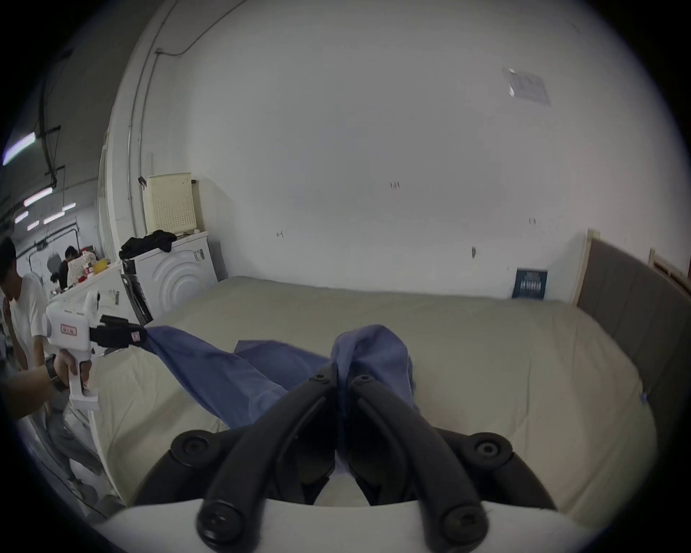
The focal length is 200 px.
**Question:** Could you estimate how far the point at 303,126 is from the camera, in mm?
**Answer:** about 815 mm

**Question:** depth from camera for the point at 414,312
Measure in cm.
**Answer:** about 70.9 cm

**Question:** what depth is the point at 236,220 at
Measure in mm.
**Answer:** about 1193 mm

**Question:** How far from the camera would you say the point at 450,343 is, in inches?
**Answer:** about 20.5 in

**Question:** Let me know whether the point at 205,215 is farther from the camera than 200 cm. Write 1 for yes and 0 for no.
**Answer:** 0

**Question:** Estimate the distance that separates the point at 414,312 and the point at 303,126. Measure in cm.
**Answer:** about 98.6 cm

